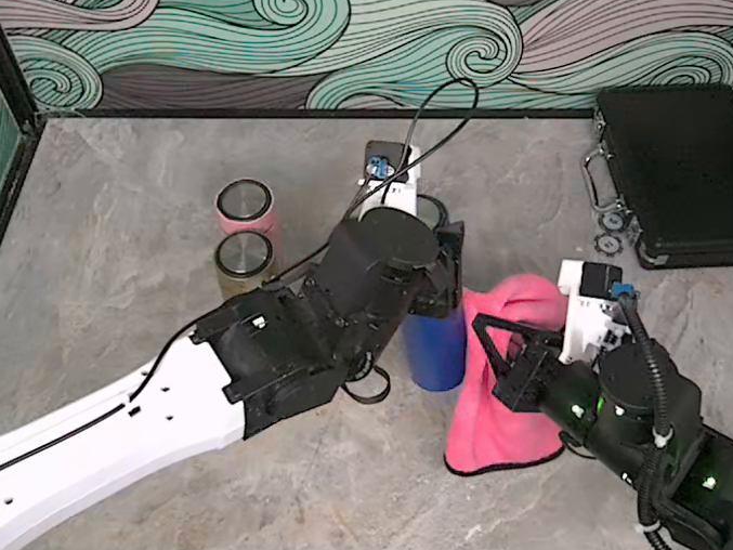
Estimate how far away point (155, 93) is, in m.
1.262
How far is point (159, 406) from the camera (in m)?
0.471
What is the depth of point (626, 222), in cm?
107.3
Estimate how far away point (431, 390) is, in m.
0.815
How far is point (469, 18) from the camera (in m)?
1.153
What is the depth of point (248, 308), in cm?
52.4
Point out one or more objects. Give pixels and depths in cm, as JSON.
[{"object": "metal rings on case", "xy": [605, 186], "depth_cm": 114.8}, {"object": "black case", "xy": [692, 204], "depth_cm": 107.0}]
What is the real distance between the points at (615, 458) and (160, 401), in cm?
36.7
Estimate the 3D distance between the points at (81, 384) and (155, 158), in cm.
37.2
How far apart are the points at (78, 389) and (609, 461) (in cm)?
62.3
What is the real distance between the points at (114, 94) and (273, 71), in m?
0.264
